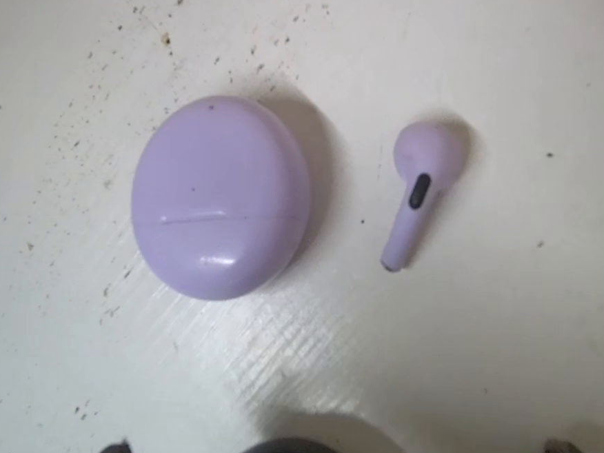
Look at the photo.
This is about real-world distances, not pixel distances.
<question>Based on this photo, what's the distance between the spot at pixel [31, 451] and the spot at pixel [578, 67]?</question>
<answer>The distance is about 7.3 inches.</answer>
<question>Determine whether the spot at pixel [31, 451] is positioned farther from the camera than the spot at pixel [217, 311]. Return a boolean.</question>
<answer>True</answer>
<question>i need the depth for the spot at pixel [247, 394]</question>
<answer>4.9 inches.</answer>
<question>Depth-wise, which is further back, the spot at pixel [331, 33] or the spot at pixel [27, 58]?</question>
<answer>That would be the spot at pixel [27, 58].</answer>
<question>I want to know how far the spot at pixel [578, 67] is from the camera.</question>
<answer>Looks like 3.8 inches.</answer>
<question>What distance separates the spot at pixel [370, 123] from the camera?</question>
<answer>The spot at pixel [370, 123] sits about 4.6 inches away.</answer>
